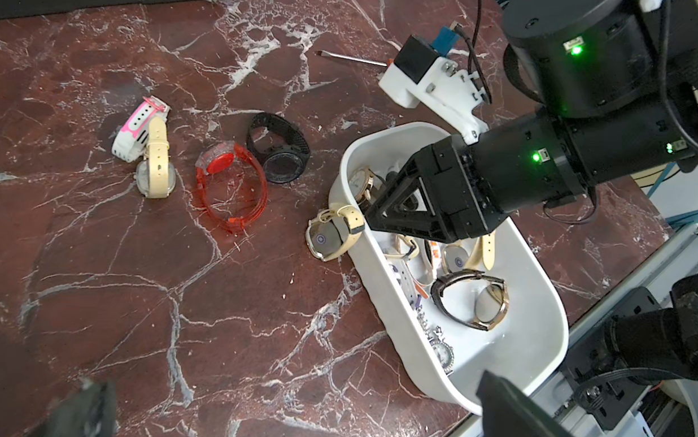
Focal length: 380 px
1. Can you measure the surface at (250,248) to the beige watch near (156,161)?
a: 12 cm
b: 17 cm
a
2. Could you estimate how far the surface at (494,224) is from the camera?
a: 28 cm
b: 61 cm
a
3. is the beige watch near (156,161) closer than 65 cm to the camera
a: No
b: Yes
b
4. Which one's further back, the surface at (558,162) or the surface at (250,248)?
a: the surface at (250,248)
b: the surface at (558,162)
a
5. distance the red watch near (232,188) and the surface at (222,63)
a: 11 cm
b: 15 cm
b
